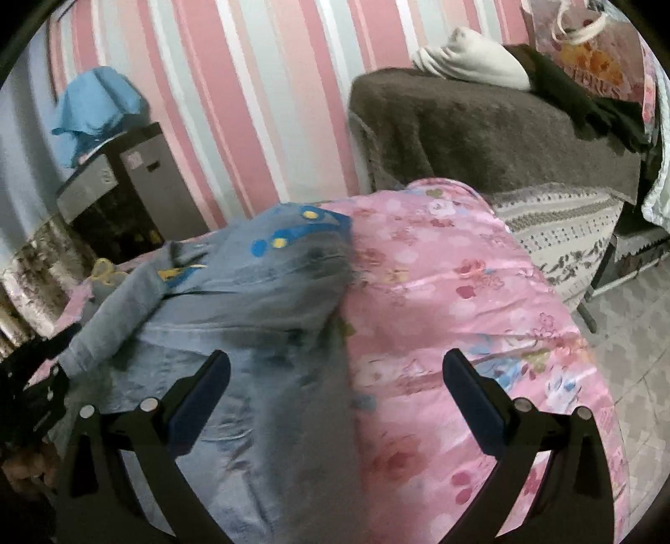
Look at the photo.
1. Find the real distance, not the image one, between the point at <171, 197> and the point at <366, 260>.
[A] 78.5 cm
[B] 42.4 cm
A
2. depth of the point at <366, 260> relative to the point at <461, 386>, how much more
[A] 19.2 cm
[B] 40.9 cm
A
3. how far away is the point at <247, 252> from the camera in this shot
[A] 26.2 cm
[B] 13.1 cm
A
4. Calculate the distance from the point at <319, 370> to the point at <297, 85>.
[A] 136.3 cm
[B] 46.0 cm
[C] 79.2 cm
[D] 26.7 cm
C
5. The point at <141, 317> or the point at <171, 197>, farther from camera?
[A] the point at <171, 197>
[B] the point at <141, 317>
A
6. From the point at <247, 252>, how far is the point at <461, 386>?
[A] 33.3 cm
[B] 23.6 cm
B
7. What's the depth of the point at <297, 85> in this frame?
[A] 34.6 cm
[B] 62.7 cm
B
